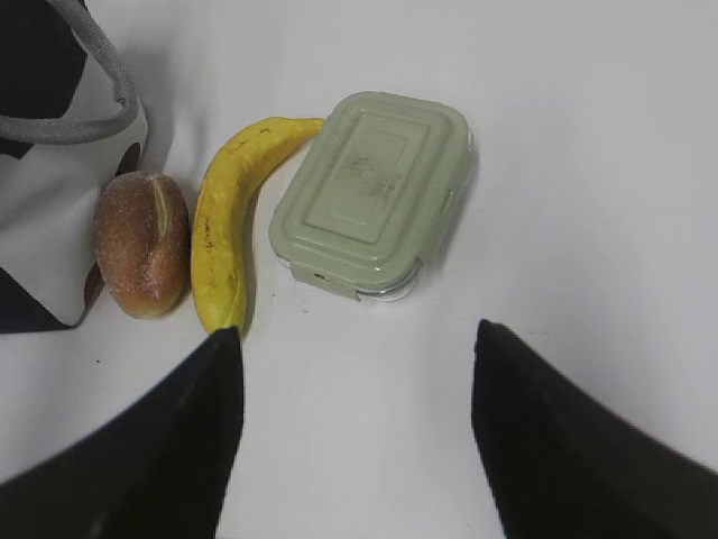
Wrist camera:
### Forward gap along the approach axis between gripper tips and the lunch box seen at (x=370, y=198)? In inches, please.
8.9

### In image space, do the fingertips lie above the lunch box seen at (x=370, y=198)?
no

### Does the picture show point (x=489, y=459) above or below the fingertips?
below

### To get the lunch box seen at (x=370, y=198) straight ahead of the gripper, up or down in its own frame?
down

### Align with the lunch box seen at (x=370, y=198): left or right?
right

